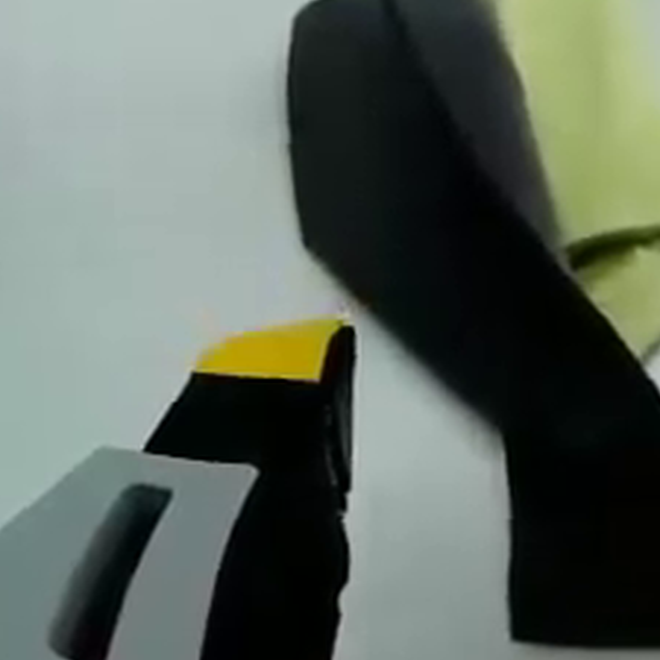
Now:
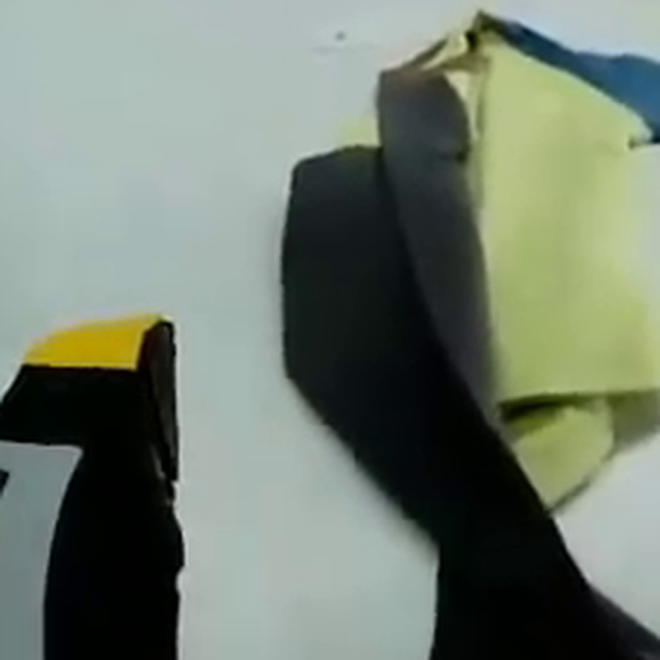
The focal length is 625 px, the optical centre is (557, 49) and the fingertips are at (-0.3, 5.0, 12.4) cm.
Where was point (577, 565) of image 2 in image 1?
out of view
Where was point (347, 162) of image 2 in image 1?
out of view
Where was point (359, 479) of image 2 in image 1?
[396, 355]
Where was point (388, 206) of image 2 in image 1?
[404, 43]
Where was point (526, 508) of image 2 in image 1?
[618, 368]
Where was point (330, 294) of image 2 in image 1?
[346, 143]
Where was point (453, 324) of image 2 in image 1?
[500, 159]
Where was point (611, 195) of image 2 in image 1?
[628, 21]
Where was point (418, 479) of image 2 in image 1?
[468, 356]
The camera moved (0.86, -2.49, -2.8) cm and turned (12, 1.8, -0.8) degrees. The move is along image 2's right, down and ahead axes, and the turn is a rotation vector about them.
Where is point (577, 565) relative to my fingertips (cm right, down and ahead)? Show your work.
Match in image 1: out of view, so can't triangulate
Depth ~ 15.3 cm
Right of the camera ~ 0.7 cm
Down from the camera ~ 17.0 cm
From the fingertips = (right, down, depth) - fingertips = (0.7, 17.0, 15.3) - (-0.3, 5.0, 12.4) = (1.0, 12.0, 2.9) cm
Would closing now pinch that exact spot? no
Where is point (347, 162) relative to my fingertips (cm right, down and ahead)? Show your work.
Match in image 1: out of view, so can't triangulate
Depth ~ 30.5 cm
Right of the camera ~ -10.8 cm
Down from the camera ~ 5.9 cm
From the fingertips = (right, down, depth) - fingertips = (-10.8, 5.9, 30.5) - (-0.3, 5.0, 12.4) = (-10.5, 0.9, 18.1) cm
Would closing now pinch that exact spot? no
